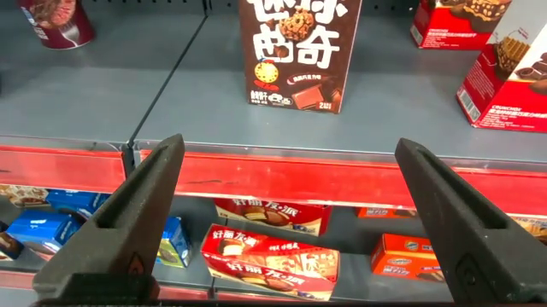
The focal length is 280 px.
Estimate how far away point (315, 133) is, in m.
0.247
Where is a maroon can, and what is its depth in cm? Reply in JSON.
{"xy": [55, 16], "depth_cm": 34.2}
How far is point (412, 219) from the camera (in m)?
0.611
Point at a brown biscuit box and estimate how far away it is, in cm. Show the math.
Location: (297, 31)
Edges: (244, 56), (349, 56)
Size in pixels = 349 − 244 = 105 px
Real size ≈ 9.0 cm
Depth = focal length × real size / size in pixels = 280 × 9.0 / 105 = 24.0 cm
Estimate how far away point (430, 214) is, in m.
0.096
